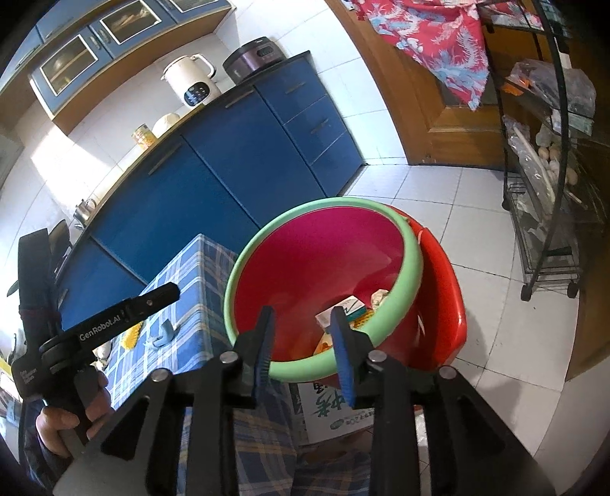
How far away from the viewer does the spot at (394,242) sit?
27.9 cm.
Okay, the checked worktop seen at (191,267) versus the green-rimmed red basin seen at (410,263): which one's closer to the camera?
The green-rimmed red basin.
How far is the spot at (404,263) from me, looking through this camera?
18.8 cm.
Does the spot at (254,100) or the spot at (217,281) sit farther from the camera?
The spot at (254,100).
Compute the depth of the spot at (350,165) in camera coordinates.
126.2 cm.
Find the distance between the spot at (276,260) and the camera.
36.8 cm.
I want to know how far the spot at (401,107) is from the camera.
86.3 cm.
